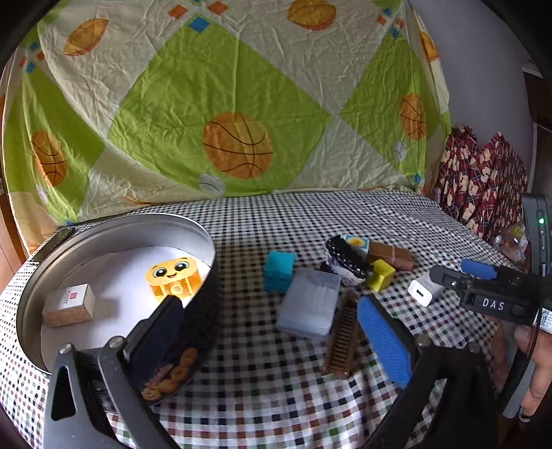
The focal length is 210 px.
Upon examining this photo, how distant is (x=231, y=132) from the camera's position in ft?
1.346

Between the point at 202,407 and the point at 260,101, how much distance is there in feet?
1.657

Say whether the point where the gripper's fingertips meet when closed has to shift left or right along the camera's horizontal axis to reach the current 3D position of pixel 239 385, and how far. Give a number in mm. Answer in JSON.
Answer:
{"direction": "left", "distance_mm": 24}

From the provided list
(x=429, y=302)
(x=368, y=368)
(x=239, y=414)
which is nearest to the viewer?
(x=239, y=414)

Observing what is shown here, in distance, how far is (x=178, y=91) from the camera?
1.085ft

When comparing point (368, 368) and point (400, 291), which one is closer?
point (368, 368)

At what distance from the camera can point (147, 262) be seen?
0.272 meters

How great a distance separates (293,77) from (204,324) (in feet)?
1.617

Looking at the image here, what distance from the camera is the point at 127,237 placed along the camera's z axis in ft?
0.930

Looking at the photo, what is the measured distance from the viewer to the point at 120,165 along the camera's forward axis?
0.385 metres

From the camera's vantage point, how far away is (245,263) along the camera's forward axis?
0.290 m

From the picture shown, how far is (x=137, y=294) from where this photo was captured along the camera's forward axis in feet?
0.717

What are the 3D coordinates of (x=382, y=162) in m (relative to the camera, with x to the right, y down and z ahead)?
(0.333, -0.218, 0.534)

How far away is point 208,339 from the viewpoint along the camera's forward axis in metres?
0.162

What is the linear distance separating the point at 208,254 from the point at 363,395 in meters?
0.221

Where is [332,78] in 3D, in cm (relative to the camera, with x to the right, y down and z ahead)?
(15.2, -38.2, 39.0)

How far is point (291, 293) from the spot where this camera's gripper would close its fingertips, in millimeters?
82

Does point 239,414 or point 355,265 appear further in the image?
point 355,265

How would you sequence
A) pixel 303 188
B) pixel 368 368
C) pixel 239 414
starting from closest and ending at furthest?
pixel 239 414 → pixel 368 368 → pixel 303 188

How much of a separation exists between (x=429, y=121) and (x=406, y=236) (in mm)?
513

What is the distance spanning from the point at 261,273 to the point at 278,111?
35.3 centimetres

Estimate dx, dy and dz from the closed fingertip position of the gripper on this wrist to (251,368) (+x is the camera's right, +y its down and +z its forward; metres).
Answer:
(-0.016, 0.080, 0.026)

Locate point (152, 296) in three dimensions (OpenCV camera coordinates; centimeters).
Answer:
(-14.1, 7.2, 21.8)

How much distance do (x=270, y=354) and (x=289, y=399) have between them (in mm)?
48

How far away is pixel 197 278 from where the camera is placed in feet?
0.726

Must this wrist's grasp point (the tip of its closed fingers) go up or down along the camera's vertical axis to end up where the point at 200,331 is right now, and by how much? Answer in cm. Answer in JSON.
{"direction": "down", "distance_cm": 4.0}

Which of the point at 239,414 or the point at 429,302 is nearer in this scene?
the point at 239,414
